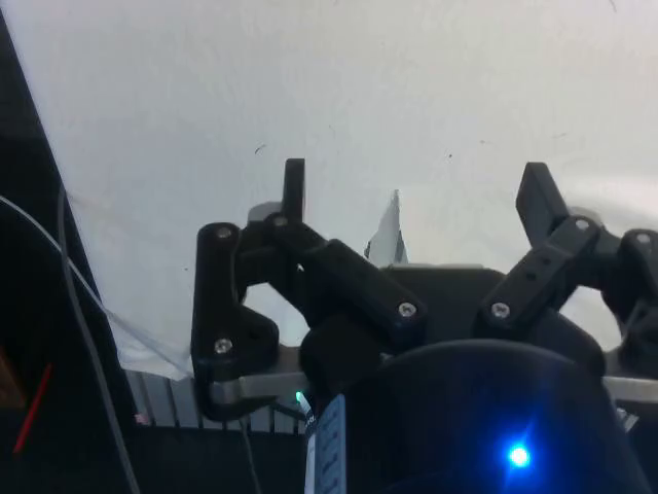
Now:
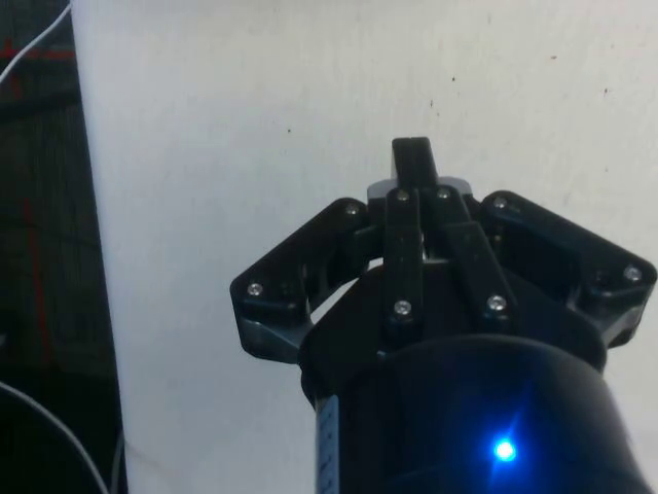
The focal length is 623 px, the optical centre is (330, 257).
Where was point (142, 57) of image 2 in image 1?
out of view
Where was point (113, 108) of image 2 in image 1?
out of view
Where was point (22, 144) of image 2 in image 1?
out of view
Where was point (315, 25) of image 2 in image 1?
out of view
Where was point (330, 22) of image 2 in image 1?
out of view
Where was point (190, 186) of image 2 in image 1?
out of view
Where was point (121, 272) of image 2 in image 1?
[36, 68]
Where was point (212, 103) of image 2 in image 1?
out of view
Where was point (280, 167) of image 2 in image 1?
out of view
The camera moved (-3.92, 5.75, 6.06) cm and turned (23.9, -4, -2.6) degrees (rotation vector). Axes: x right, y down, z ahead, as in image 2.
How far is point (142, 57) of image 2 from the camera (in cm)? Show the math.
Same point in image 1: out of view, so can't triangulate
Estimated depth ≈ 50.4 cm
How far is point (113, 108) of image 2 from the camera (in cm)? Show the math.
Same point in image 1: out of view, so can't triangulate
Estimated depth ≈ 52.3 cm
